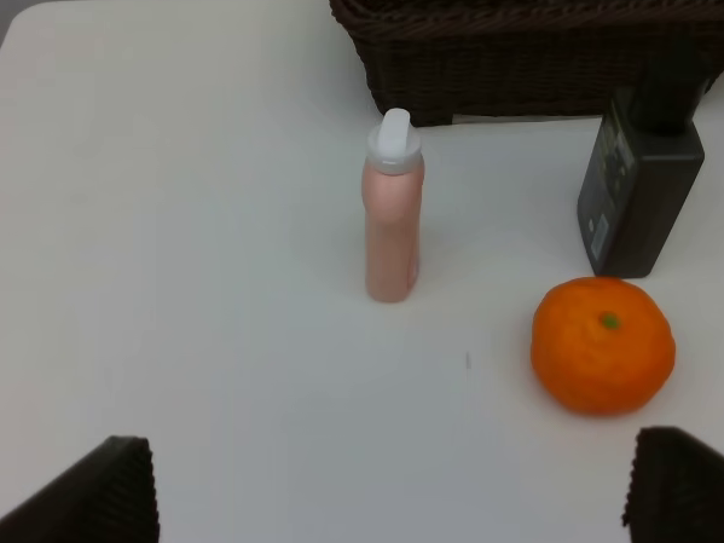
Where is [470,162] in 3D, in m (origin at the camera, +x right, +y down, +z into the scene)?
(0.075, -0.075, 0.502)

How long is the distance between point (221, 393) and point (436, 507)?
129mm

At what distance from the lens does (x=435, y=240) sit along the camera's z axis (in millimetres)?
462

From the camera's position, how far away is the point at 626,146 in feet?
1.249

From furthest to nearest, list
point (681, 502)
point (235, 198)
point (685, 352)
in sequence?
point (235, 198) → point (685, 352) → point (681, 502)

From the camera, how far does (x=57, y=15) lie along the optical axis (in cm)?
60.8

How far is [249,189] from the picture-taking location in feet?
1.608

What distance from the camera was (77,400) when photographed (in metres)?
0.397

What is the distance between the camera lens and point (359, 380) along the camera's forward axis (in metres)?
0.402

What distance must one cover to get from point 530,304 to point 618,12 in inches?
7.06

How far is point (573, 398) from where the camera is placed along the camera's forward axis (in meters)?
0.365

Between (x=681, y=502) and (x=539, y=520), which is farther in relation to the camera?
(x=539, y=520)

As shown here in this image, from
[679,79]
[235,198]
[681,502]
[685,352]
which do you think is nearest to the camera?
[681,502]

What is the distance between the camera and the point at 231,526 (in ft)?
1.165

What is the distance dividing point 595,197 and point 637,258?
43 millimetres

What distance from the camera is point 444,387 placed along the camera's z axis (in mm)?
399

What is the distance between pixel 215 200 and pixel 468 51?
0.617ft

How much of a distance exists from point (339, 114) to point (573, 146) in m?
0.167

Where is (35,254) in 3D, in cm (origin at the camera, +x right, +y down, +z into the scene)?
(-20.1, -1.0, 45.7)

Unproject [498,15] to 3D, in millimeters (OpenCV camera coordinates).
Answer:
(81, -152, 439)

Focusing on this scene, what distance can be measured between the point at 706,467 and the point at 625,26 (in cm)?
40.3

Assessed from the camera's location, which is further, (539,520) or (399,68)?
(399,68)

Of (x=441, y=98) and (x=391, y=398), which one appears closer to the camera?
(x=391, y=398)
